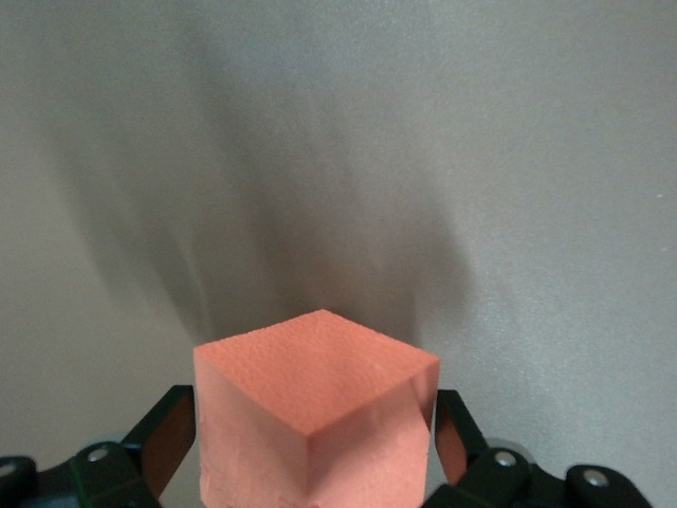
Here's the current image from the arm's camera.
> depth from camera for the orange block near [317, 365]
[centimetres] Number only.
12.9
> depth from camera for point [101, 471]
[centimetres] Number only.
9.7
> depth from camera for point [619, 82]
[centimetres] Number only.
14.2
> depth from camera for point [390, 161]
[centimetres] Number only.
15.8
> depth from camera for point [166, 25]
[centimetres] Number only.
15.6
> depth from camera for point [518, 108]
[centimetres] Number only.
14.8
